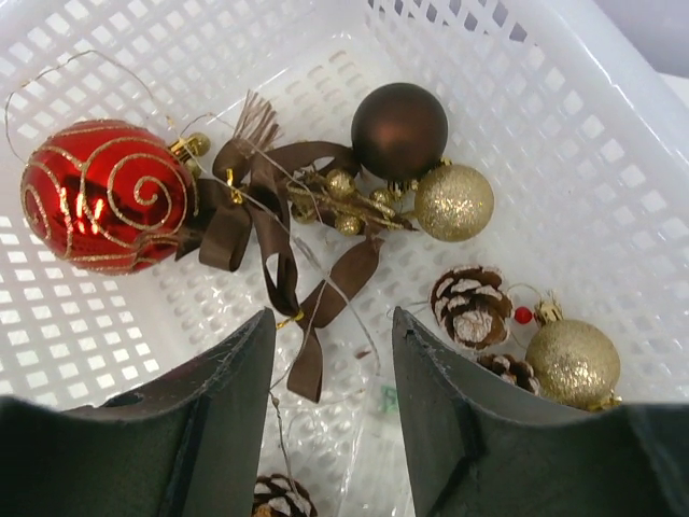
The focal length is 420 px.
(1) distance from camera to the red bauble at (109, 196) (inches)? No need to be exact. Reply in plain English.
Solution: Along the camera's viewing axis, the red bauble at (109, 196) is 7 inches out.
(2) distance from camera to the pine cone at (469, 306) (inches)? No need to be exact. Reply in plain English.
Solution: Along the camera's viewing axis, the pine cone at (469, 306) is 7 inches out.
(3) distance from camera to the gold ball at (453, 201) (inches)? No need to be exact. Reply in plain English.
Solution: Along the camera's viewing axis, the gold ball at (453, 201) is 8 inches out.
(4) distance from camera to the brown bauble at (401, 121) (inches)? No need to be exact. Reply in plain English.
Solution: Along the camera's viewing axis, the brown bauble at (401, 121) is 8 inches out.
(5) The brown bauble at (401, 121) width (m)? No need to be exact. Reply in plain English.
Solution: The real-world width of the brown bauble at (401, 121) is close to 0.05 metres.
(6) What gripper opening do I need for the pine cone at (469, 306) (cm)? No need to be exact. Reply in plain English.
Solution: A gripper closing on the pine cone at (469, 306) needs an opening of about 3 centimetres.
